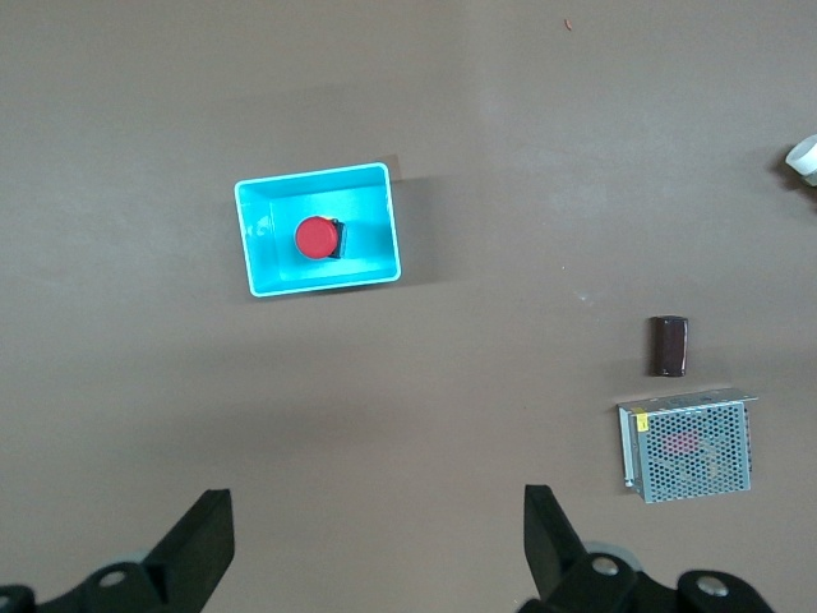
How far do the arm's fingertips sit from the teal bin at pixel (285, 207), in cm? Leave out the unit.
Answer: 41.8
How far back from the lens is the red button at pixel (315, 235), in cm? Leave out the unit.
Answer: 44.7
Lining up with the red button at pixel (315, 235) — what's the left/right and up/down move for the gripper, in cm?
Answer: left by 7.7, up by 10.6
